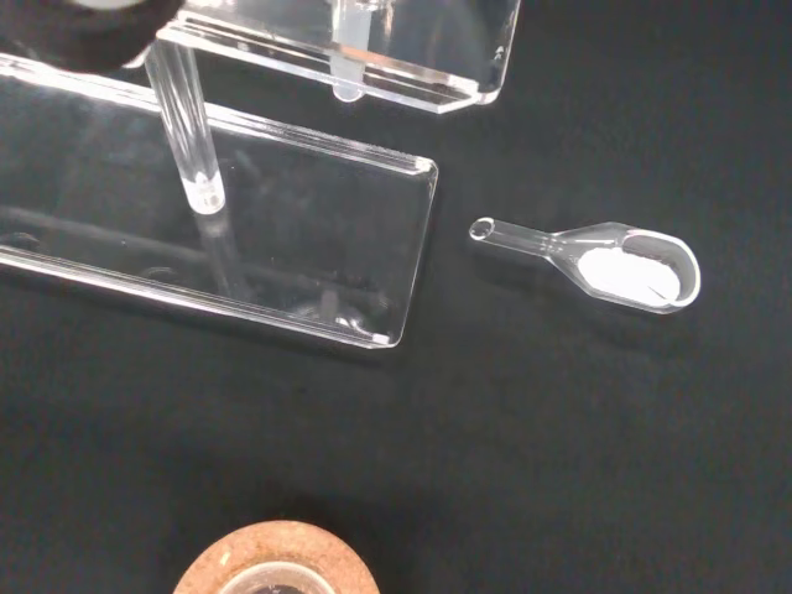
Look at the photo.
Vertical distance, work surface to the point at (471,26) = 0.177 m
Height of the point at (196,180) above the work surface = 0.032 m
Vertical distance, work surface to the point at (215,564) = 0.027 m
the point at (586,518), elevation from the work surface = 0.000 m
